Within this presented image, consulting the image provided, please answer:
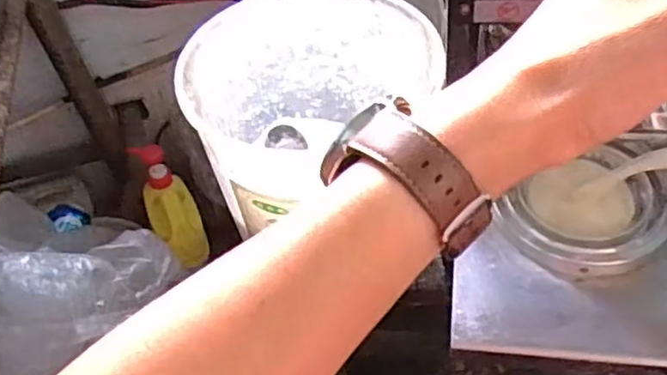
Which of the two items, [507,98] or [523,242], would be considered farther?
[523,242]

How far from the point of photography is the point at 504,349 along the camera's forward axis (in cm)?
43.7

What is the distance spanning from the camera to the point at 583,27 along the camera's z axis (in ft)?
0.824

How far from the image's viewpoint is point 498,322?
0.444 m

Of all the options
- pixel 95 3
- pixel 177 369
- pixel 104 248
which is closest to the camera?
pixel 177 369

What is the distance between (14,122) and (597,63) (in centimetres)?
95.1

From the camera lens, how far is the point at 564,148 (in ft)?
0.806

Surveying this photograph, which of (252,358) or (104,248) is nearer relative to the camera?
(252,358)

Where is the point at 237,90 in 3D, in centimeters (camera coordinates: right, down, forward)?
(-9.1, -9.2, 64.8)

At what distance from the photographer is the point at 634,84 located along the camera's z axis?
231 mm

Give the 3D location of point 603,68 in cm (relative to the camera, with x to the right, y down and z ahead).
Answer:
(9.2, -4.1, 23.2)

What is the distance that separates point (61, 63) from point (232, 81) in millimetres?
400

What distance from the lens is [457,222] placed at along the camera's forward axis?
241 mm

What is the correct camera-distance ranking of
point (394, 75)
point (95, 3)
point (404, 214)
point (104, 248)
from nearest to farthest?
point (404, 214), point (394, 75), point (104, 248), point (95, 3)

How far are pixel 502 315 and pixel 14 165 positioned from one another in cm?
82.6

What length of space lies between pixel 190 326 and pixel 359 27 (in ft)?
1.533

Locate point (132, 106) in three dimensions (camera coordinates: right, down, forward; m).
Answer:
(-0.315, -0.127, 1.082)

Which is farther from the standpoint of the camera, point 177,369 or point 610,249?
point 610,249

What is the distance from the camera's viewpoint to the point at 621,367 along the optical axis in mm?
422

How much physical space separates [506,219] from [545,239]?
0.030 metres

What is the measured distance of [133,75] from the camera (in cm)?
102.9

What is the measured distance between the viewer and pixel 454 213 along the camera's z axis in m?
0.239

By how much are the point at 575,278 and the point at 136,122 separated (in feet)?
2.619
